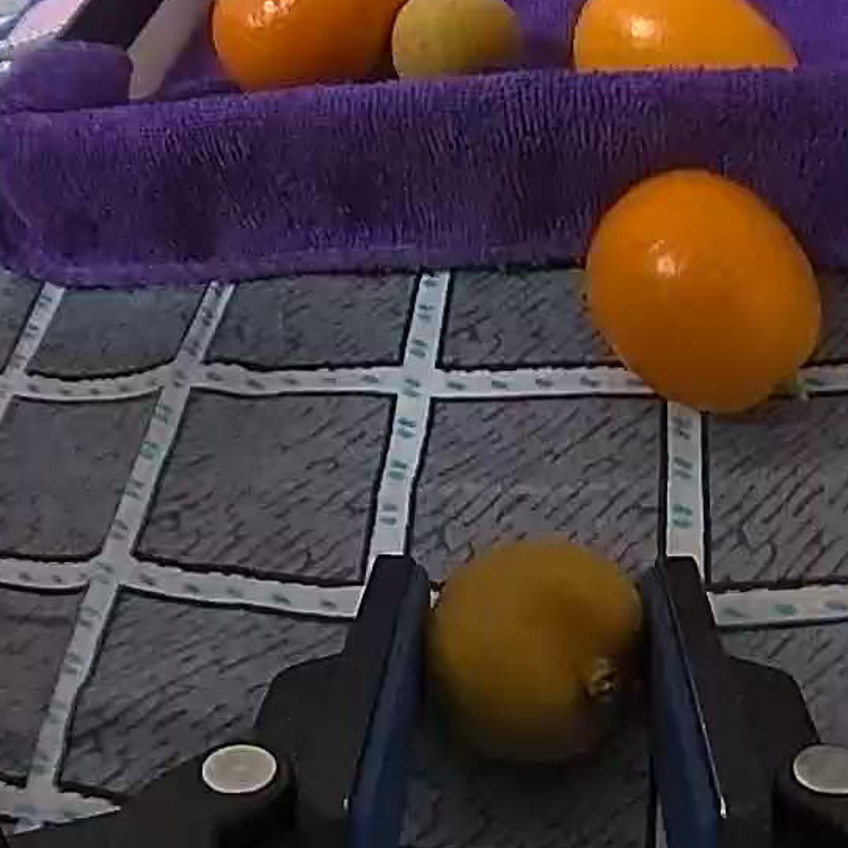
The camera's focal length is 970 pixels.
Exchanging the oval orange fruit near 679,25 with the pale greenish fruit near 457,33, does the pale greenish fruit near 457,33 travel toward the image's right or left side?
=> right
Compared with panning left, does panning the camera right carry less or more chance of the larger orange near 705,288 blocking the middle of the view?
=> more
Suppose the pale greenish fruit near 457,33 were placed in the small yellow fruit near 536,652's spot. Would it appear smaller in the camera image than it does now?
=> no
If the small yellow fruit near 536,652 were pushed sideways until it fit snugly against the larger orange near 705,288, which way would it travel in the photo, left or right?
=> right
A horizontal line sweeps up the photo from the bottom edge. Which of the pale greenish fruit near 457,33 or the larger orange near 705,288 does it touch first?
=> the larger orange
Turning the camera which way, left or right, would fail to move the purple towel tray near 829,203 toward the centre of the frame?
=> left
